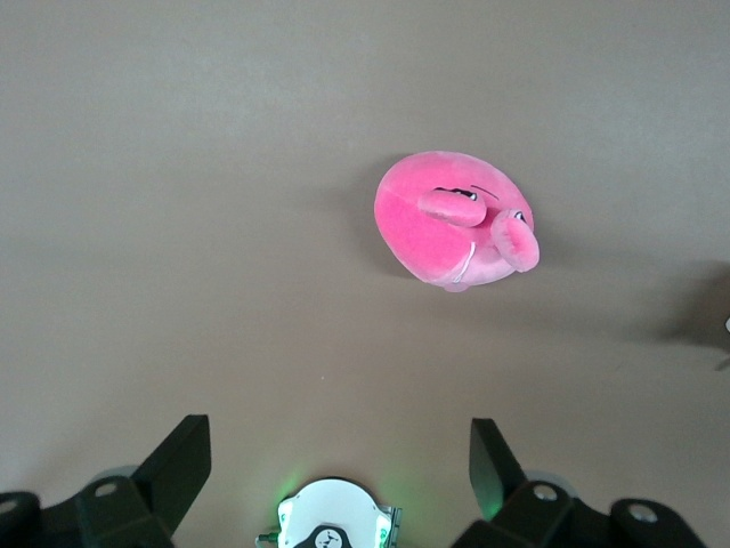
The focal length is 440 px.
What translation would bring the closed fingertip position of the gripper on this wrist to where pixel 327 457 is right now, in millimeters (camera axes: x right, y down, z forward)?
(-53, 216, 525)

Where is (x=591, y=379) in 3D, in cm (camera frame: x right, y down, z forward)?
(31.6, 14.3, 62.2)

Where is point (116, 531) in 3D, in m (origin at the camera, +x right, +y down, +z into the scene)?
(-0.051, 0.051, 0.088)

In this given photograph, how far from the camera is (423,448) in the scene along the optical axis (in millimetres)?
671

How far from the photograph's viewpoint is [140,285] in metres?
0.64

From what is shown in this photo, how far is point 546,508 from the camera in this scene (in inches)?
3.95

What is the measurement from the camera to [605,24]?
1.688ft

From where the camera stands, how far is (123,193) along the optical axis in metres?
0.61

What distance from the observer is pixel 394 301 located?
0.62 meters

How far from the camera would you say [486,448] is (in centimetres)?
12.9

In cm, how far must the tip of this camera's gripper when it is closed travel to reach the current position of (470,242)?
31.9

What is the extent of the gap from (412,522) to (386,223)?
1.643ft

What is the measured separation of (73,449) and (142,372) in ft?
0.66

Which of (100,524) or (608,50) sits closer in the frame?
(100,524)

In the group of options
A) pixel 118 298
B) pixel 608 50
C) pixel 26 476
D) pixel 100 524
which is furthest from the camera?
pixel 26 476

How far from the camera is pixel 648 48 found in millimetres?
517

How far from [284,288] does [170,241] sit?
6.85 inches

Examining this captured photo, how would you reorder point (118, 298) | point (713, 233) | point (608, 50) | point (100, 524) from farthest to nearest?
point (118, 298) → point (713, 233) → point (608, 50) → point (100, 524)

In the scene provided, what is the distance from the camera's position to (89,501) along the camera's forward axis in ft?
0.34

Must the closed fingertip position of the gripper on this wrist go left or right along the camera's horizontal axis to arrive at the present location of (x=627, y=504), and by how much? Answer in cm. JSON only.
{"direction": "right", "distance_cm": 7.0}

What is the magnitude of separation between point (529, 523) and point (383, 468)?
0.64 m

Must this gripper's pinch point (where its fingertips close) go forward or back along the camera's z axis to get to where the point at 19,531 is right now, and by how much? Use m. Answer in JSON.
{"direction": "back", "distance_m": 0.069}

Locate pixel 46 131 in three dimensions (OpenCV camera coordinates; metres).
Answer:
(-0.440, -0.201, 0.599)

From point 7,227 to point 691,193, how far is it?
0.94 metres

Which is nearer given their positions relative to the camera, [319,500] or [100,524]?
[100,524]

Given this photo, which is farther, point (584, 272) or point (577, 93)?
point (584, 272)

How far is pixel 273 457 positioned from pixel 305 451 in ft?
0.18
